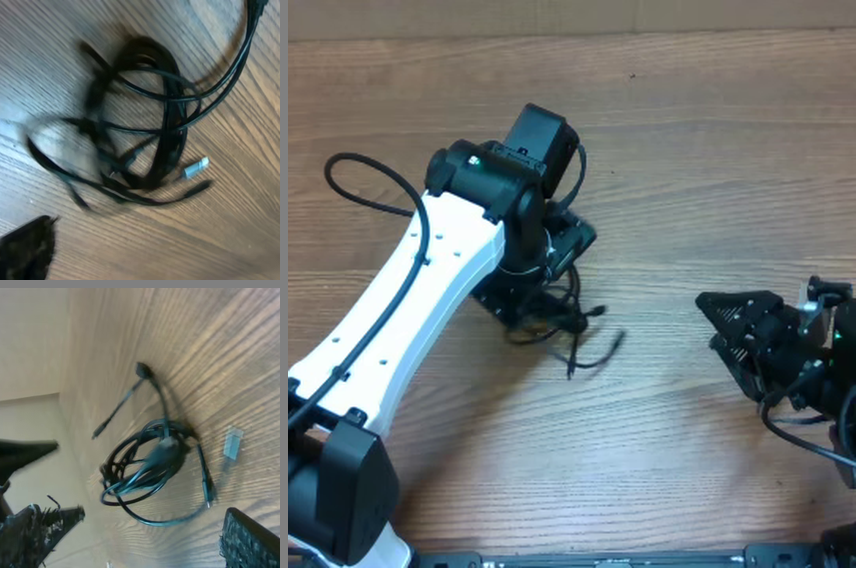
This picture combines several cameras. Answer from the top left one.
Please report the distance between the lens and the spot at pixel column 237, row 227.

~12.0 inches

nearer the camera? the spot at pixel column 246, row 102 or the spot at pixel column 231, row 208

The spot at pixel column 246, row 102

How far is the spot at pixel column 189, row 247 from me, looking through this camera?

~12.6 inches

